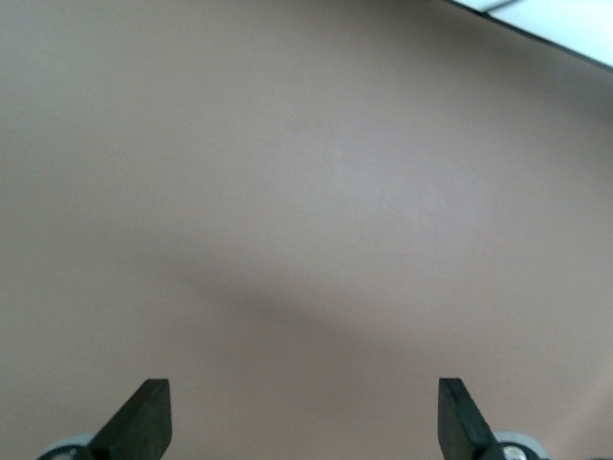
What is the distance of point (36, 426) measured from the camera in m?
0.557

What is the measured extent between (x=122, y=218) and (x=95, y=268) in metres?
0.066

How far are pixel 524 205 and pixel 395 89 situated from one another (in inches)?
7.96

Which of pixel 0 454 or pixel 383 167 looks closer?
pixel 383 167

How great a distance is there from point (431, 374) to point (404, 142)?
10.68 inches

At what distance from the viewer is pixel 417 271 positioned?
52.2cm

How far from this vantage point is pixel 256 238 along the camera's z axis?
1.759 feet

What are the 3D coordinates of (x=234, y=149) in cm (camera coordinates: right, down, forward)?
(-8.4, -9.5, 53.6)

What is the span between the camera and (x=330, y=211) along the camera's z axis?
1.736ft

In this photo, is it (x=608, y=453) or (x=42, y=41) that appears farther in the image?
(x=42, y=41)

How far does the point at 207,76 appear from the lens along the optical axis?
0.537 m

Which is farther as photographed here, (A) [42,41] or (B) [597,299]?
(A) [42,41]

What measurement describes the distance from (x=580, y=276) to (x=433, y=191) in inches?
7.74

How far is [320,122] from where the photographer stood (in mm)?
528

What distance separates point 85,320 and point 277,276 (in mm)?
233

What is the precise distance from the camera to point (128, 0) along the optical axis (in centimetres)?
54.3

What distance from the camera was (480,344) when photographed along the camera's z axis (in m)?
0.518

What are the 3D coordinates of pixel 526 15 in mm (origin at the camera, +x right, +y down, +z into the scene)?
(258, -251, 507)

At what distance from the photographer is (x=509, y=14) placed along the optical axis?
508 mm

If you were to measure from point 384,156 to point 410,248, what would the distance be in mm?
110

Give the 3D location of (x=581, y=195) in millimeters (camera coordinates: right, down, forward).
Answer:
(320, -40, 507)
